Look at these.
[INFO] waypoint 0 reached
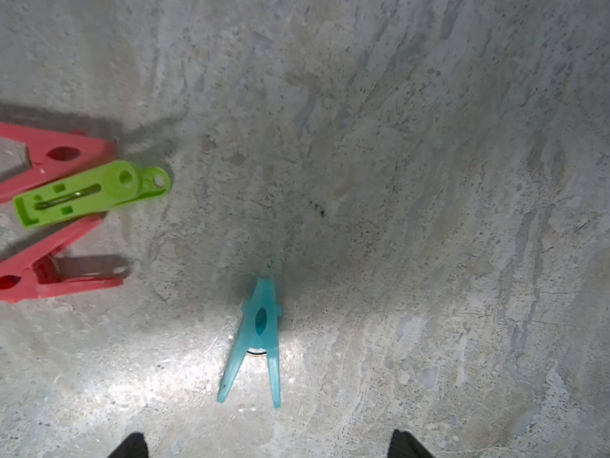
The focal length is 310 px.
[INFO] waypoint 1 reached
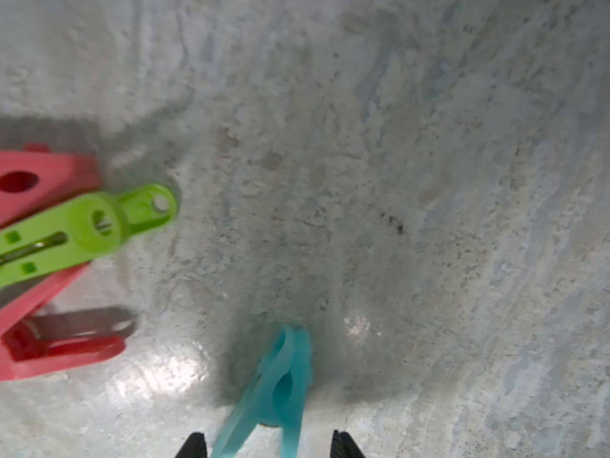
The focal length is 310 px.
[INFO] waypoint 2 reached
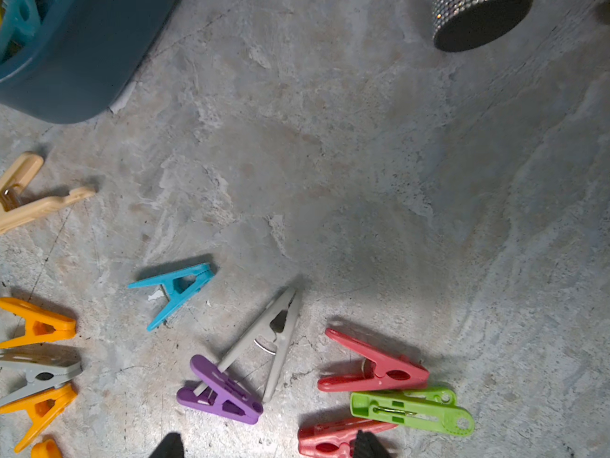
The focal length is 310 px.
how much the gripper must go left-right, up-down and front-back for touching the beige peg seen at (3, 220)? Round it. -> Left by 15 cm / up by 3 cm / forward by 11 cm
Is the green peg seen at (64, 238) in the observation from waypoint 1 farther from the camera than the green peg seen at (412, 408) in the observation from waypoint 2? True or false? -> False
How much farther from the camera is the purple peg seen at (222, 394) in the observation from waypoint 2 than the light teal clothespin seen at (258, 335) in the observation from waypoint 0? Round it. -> 3 cm
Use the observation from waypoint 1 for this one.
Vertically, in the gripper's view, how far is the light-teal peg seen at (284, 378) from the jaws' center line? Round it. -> Up by 2 cm
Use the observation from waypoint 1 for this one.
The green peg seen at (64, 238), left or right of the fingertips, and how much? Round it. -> Left by 5 cm
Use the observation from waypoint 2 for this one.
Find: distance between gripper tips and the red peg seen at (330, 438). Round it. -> About 9 cm
